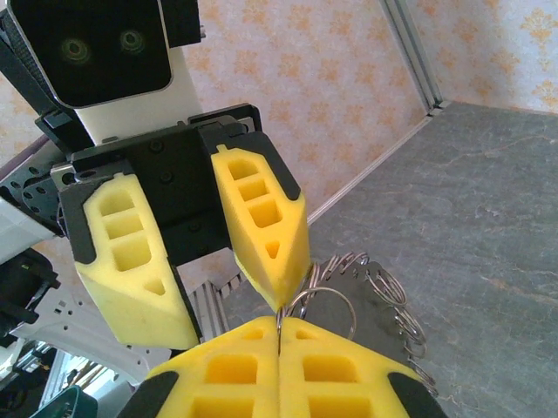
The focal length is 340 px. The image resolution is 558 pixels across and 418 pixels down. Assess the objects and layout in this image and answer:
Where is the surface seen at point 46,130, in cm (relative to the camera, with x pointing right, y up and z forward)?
(-14.5, 4.7, 20.8)

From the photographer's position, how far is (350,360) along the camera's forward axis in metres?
0.070

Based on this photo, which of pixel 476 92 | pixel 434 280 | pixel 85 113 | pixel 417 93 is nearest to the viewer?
pixel 85 113

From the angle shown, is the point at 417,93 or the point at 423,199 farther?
the point at 417,93

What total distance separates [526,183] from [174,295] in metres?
0.603

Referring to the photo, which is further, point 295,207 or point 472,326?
point 472,326

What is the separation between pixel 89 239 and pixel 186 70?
8.0 centimetres

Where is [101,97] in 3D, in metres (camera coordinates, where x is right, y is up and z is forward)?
(-0.069, 0.042, 0.129)

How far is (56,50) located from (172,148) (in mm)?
52

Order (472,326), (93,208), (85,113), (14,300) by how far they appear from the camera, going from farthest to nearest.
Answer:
(472,326), (14,300), (85,113), (93,208)

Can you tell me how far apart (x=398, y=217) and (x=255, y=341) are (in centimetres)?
60.5

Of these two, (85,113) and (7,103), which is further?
(7,103)

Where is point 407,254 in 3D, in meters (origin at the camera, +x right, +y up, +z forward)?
(0.209, -0.081, 0.569)

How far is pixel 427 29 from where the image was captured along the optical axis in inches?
28.35

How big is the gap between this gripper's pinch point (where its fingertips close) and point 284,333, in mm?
15

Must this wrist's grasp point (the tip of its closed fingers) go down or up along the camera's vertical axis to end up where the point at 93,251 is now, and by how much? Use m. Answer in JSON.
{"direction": "up", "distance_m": 0.021}

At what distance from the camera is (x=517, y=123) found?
62.6cm

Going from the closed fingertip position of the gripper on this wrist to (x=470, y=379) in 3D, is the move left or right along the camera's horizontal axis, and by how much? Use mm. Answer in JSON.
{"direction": "right", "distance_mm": 221}

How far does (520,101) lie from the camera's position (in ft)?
2.111

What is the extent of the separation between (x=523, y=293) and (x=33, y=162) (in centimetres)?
53.2

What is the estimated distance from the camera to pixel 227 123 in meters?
0.156

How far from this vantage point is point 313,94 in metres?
0.762

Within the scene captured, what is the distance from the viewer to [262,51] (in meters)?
0.691

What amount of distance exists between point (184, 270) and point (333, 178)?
43.6 cm

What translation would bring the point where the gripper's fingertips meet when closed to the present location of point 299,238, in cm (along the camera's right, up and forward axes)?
(0.6, 2.4, 2.5)

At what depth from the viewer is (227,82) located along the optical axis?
0.692 meters

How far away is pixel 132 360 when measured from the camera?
0.472 metres
